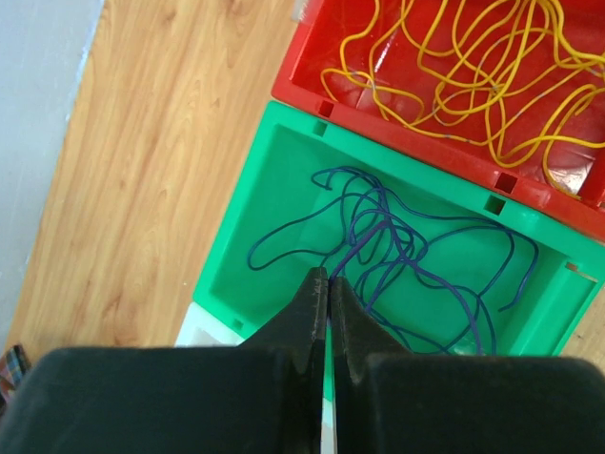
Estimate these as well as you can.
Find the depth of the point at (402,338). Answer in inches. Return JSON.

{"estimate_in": 9.8}

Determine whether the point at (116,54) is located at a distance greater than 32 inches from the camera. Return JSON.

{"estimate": false}

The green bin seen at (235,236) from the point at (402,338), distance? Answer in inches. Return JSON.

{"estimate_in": 4.6}

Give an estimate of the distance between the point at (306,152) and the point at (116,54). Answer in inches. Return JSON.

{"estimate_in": 9.9}

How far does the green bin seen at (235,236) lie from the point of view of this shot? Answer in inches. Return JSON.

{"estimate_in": 9.0}

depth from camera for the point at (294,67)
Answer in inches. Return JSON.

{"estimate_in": 8.1}

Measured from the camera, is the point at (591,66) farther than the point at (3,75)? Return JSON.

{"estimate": false}

